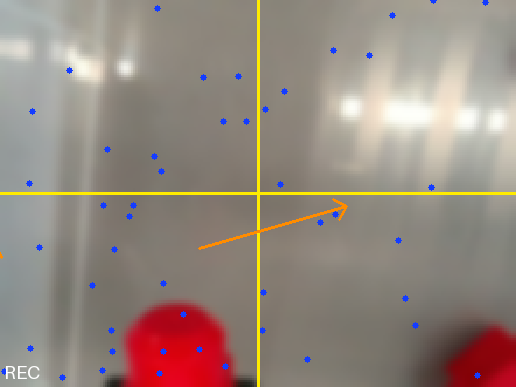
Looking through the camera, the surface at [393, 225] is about 0.274 m away.
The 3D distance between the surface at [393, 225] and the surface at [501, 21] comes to 0.110 m.
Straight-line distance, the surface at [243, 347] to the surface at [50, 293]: 0.109 m.
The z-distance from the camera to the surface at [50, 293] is 0.265 m.
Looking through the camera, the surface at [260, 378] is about 0.279 m away.
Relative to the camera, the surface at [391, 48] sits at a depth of 0.262 m.
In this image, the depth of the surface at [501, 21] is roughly 0.265 m.
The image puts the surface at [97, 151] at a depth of 0.257 m.
